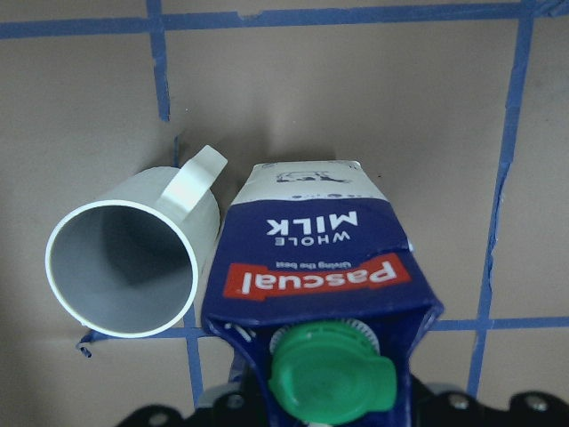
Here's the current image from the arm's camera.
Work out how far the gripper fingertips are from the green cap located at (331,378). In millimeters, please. Approximately 51 millimeters.
